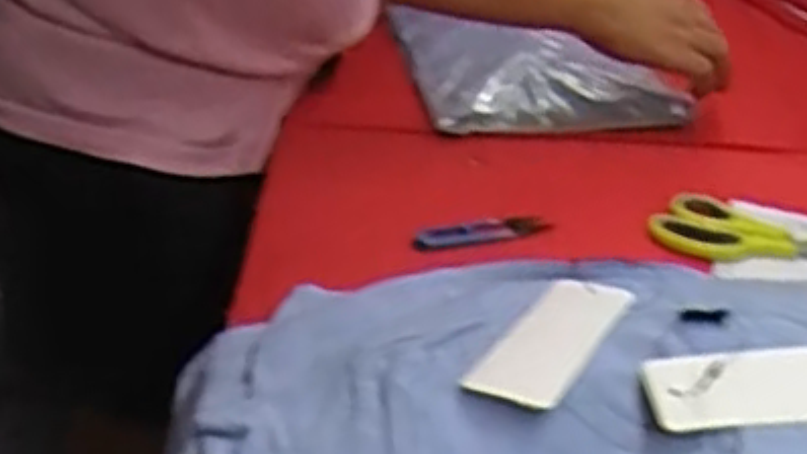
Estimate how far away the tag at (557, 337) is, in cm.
61.0
